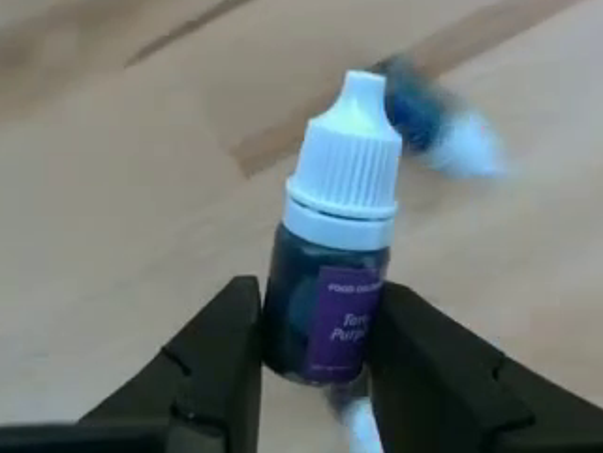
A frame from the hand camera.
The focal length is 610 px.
closest to cam between the tiny food coloring bottle located at [335, 258] and point [558, 316]? the tiny food coloring bottle located at [335, 258]
Estimate depth: point [53, 410]. In cm, please. 18.4 cm
Tell me the distance between the camera and point [12, 76]. In cm, please. 15.3 cm
I need to know which of point [215, 40] and point [374, 382] is farther from the camera. point [215, 40]
Can you tell how far point [342, 373] is from the camera? In cm, please. 9.6 cm
What's the straight distance from the tiny food coloring bottle located at [335, 258] over to point [558, 316]? In cm, please. 15.3 cm
Give the 3D distance separating point [374, 382] and point [342, 373]. In cm, please. 0.7 cm
Please report the distance between the lens and point [380, 134]. In cm, please. 9.1 cm
